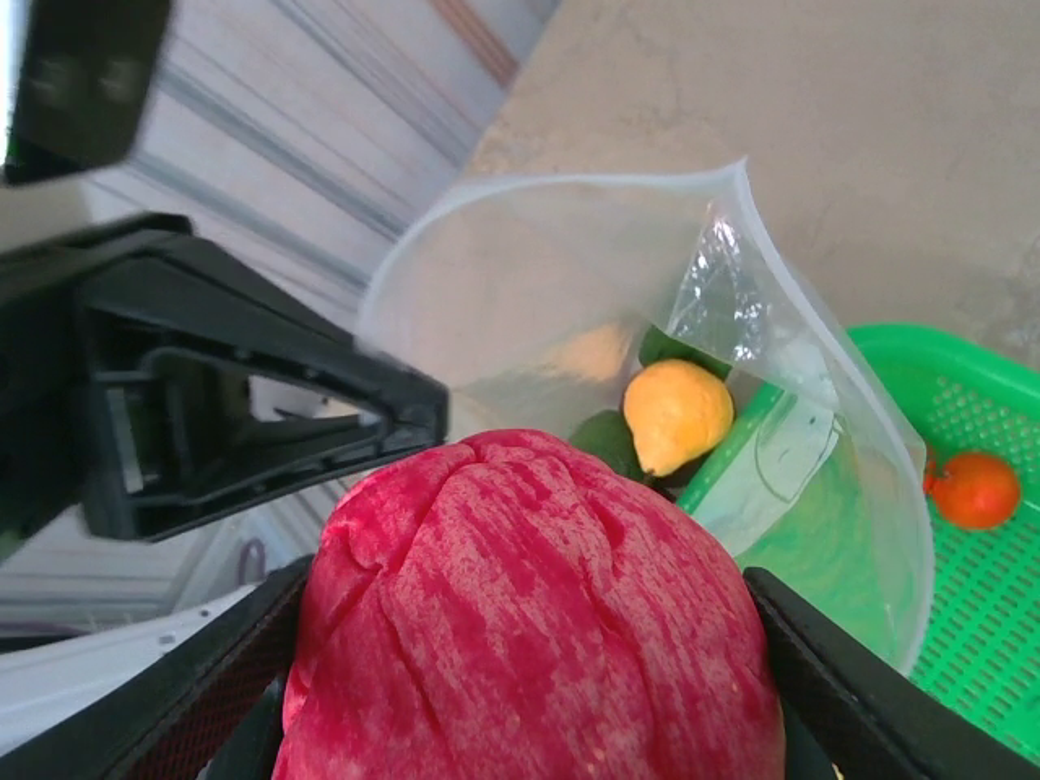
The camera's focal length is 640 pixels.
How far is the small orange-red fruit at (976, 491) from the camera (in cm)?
33.7
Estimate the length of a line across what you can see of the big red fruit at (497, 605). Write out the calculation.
True span ~ 6.1 cm
Edge pixels: (301, 605), (754, 605)
Span in the image = 754 - 301 = 453 px
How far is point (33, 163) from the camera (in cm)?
12.4
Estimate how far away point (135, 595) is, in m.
0.732
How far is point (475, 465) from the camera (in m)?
0.098
